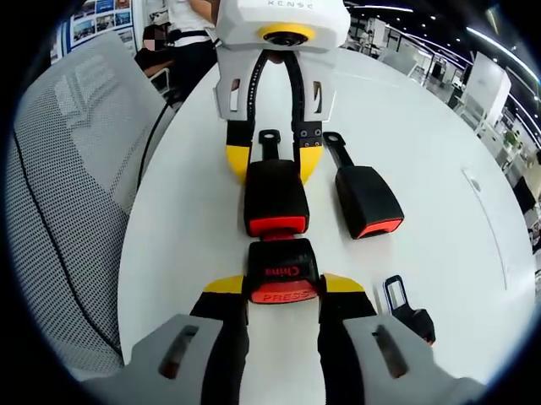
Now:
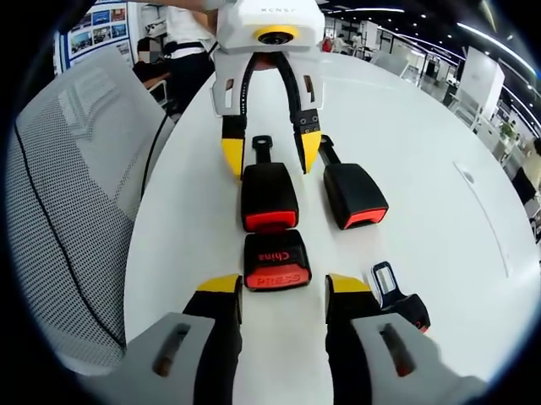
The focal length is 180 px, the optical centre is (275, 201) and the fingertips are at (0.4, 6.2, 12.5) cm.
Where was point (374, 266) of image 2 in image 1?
[386, 280]
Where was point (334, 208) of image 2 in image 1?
[347, 215]
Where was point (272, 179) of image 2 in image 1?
[280, 180]
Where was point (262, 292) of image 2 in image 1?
[268, 305]
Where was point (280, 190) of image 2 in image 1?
[288, 193]
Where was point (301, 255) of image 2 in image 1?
[311, 269]
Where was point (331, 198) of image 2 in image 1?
[344, 204]
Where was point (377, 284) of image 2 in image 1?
[388, 299]
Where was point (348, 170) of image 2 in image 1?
[362, 173]
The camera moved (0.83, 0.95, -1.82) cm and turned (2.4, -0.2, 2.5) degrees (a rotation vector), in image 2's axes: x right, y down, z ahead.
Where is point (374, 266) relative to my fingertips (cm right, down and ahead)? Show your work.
Same point in image 1: (386, 280)
Lens distortion: too large to triangulate
Depth by eye ≈ 14.1 cm
Right of the camera ≈ 9.3 cm
Down from the camera ≈ 6.0 cm
From the fingertips = (right, down, depth) − fingertips = (9.3, 6.0, 14.1) − (0.4, 6.2, 12.5) = (8.9, -0.2, 1.6) cm
Between the fingers? no
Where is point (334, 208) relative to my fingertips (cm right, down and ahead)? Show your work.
Same point in image 1: (347, 215)
Lens distortion: too large to triangulate
Depth by eye ≈ 17.4 cm
Right of the camera ≈ 5.9 cm
Down from the camera ≈ 0.7 cm
From the fingertips = (right, down, depth) − fingertips = (5.9, 0.7, 17.4) − (0.4, 6.2, 12.5) = (5.5, -5.5, 4.9) cm
Between the fingers? no
